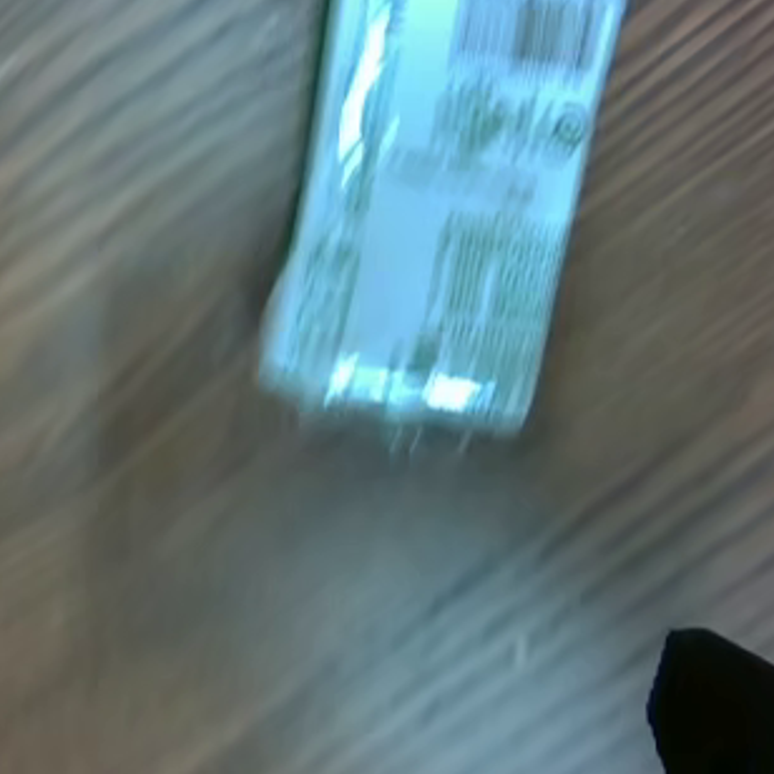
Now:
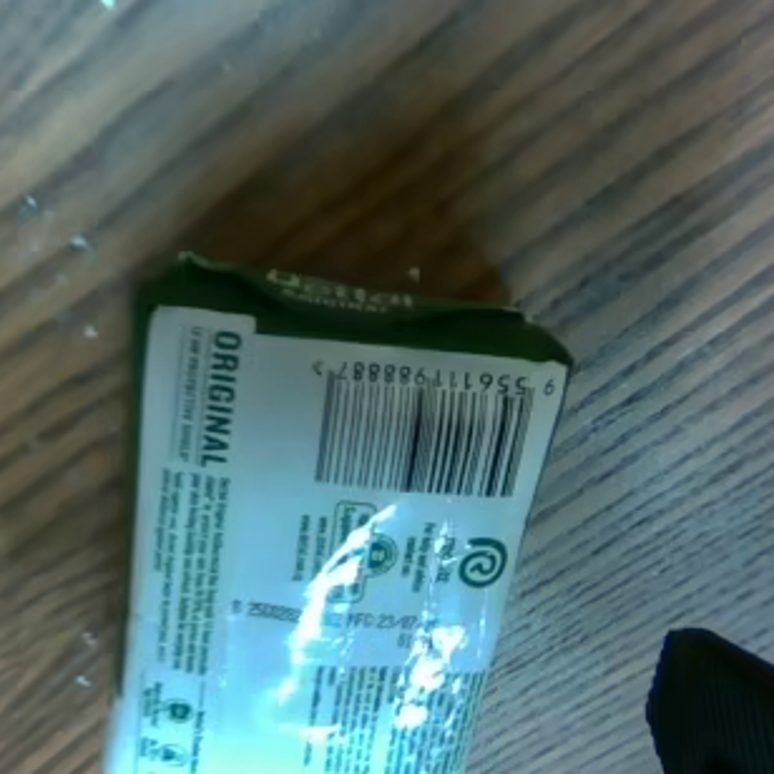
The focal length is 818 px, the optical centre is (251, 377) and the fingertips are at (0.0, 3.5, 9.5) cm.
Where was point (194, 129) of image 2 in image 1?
out of view
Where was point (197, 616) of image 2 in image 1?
[364, 167]
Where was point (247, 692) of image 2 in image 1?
[395, 234]
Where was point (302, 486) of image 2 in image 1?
[449, 54]
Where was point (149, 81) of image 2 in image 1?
out of view
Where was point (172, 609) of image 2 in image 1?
[347, 162]
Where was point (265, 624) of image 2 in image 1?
[415, 169]
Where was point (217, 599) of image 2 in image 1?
[382, 149]
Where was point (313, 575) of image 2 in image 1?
[453, 127]
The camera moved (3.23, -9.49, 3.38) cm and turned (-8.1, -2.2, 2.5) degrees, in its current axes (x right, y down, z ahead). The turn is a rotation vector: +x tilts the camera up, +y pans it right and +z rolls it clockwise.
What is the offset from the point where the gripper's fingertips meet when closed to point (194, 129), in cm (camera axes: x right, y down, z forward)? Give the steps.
In image 1: out of view, so can't triangulate
Estimated depth ≈ 11.9 cm
Right of the camera = (x − centre x) × depth ÷ focal length = (194 − 251) × 11.9 ÷ 818 = -0.8 cm
Down from the camera = (y − centre y) × depth ÷ focal length = (129 − 377) × 11.9 ÷ 818 = -3.6 cm
Offset = (right, down, depth) − fingertips = (-0.8, -3.6, 11.9) − (0.0, 3.5, 9.5) = (-0.8, -7.1, 2.4) cm
Between the fingers? no
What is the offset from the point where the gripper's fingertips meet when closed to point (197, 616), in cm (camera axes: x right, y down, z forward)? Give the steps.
In image 1: (364, 167)
Lens distortion: small
Without the rotation = (364, 167) rotated by (8.1, 2.2, -2.5) degrees = (390, 31)
Disparity in y = 31 − 616 = -585 px
Pixels from centre = 31 − 377 = -346 px
Depth = (focal length × move down − pixels from centre × move ahead) ÷ disparity = (818 × (-9.49) − (-346) × 3.38) ÷ (-585) = (-7762.82 − (-1169.48)) ÷ (-585) = -6593.34 ÷ (-585) = 11.3 cm
Right of the camera = (x − centre x) × depth ÷ focal length = (197 − 251) × 11.3 ÷ 818 = -0.7 cm
Down from the camera = (y − centre y) × depth ÷ focal length = (616 − 377) × 11.3 ÷ 818 = 3.3 cm
Offset = (right, down, depth) − fingertips = (-0.7, 3.3, 11.3) − (0.0, 3.5, 9.5) = (-0.7, -0.2, 1.8) cm
Between the fingers? no
